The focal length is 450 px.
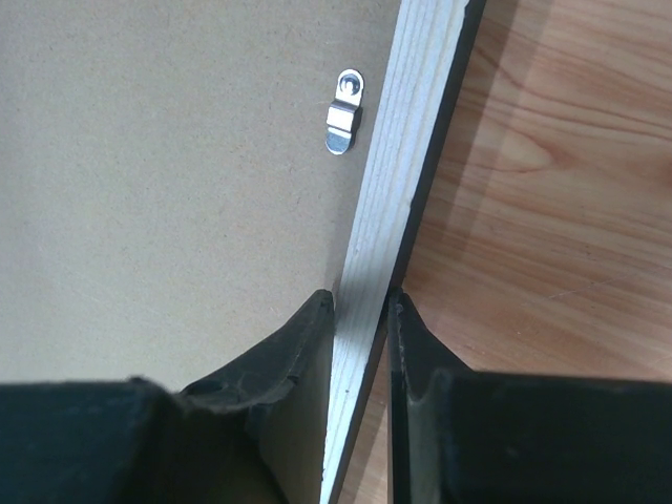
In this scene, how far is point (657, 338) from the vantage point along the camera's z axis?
0.122 metres

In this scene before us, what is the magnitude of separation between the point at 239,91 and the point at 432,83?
67 millimetres

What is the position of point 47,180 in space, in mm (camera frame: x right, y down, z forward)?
(-130, -33, 213)

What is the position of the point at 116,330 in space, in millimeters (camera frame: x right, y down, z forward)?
(-110, 39, 235)

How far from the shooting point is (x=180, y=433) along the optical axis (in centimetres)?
4.1

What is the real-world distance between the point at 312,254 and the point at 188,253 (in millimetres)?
60

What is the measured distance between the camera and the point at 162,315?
216mm

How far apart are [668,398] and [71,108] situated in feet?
0.709

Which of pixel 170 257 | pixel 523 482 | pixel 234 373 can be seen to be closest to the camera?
pixel 523 482

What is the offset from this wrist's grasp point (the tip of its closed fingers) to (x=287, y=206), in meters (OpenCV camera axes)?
(-0.023, -0.033, 0.012)

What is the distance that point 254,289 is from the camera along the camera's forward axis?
184mm

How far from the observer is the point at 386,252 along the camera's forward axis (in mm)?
137

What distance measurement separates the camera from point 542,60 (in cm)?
10.9

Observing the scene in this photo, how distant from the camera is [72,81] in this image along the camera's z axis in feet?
0.599

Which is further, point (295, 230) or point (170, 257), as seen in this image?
point (170, 257)

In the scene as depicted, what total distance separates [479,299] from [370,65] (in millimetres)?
79

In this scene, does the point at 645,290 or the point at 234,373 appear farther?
the point at 645,290

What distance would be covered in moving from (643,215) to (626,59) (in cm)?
4.0

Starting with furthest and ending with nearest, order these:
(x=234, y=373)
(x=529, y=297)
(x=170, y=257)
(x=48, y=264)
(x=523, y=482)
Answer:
(x=48, y=264), (x=170, y=257), (x=529, y=297), (x=234, y=373), (x=523, y=482)

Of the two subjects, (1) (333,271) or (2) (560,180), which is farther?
(1) (333,271)

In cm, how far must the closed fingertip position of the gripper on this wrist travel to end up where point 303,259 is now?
2.9

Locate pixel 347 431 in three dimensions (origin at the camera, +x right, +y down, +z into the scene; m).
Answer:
(0.004, 0.066, 0.166)

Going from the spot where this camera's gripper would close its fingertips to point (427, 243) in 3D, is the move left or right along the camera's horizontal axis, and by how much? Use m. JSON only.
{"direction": "right", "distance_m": 0.023}

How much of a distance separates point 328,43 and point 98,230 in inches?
5.63

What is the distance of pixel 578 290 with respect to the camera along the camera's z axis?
0.418 feet

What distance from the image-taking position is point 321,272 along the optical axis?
0.165 m

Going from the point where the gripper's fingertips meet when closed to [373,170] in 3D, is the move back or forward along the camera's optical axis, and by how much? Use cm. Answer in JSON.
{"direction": "back", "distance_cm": 1.9}
